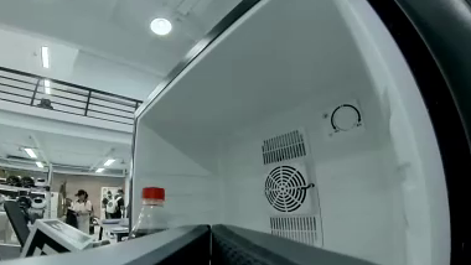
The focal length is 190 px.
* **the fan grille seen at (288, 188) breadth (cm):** 8.2
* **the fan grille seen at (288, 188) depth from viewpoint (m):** 0.308
